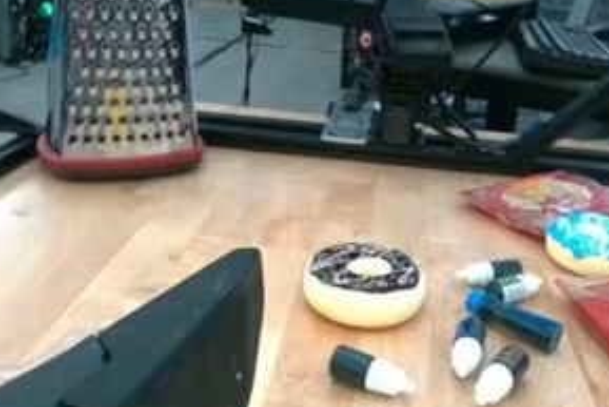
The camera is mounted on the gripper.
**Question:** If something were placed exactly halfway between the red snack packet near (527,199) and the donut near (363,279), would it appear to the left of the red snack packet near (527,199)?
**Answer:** yes

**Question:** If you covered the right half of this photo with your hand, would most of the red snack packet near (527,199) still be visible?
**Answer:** no

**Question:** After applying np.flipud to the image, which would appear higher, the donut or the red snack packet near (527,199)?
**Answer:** the donut

